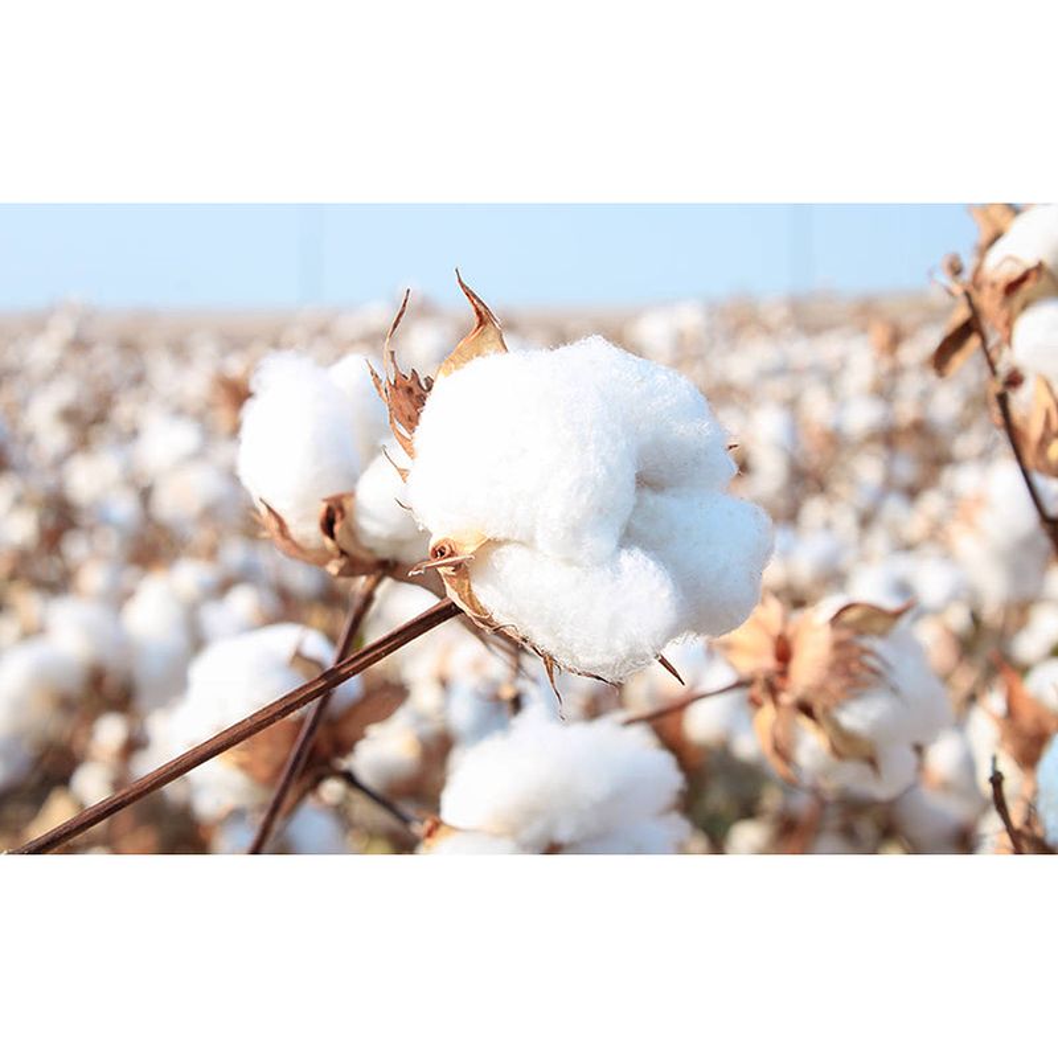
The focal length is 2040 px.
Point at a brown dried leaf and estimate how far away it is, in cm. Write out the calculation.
Pixel: (401, 390)
Opposite edges: (405, 292), (409, 458)
Span in pixels = √((409 - 405)² + (458 - 292)²) = 166 px
True span ≈ 3.5 cm
Distance = focal length × true span / span in pixels = 2040 × 3.5 / 166 = 43.0 cm
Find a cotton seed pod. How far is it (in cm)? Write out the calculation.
Pixel: (578, 499)
Opposite edges: (388, 352), (737, 622)
Span in pixels = √((737 - 388)² + (622 - 352)²) = 441 px
True span ≈ 8.8 cm
Distance = focal length × true span / span in pixels = 2040 × 8.8 / 441 = 40.7 cm
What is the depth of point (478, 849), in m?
0.589
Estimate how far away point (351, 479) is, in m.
0.553
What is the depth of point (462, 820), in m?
0.600
